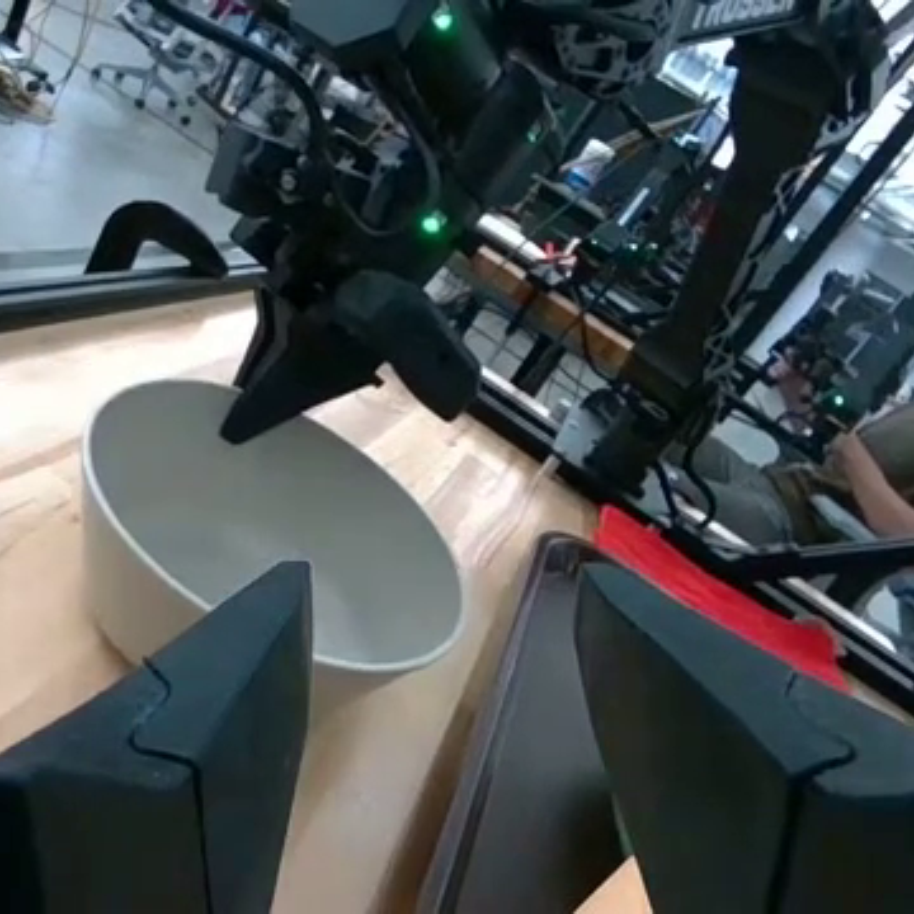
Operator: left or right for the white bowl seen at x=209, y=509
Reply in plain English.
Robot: Relative to the end effector, the white bowl seen at x=209, y=509 falls on the left.
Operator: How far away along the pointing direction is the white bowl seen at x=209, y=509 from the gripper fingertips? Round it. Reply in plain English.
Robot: Along the gripper's pointing direction, the white bowl seen at x=209, y=509 lies ahead of the fingertips by 27 cm.
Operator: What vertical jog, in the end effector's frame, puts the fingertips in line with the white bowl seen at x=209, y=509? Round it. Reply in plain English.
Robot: For the arm to point straight at the white bowl seen at x=209, y=509, its up/down shift in the gripper's own frame is 10 cm down.
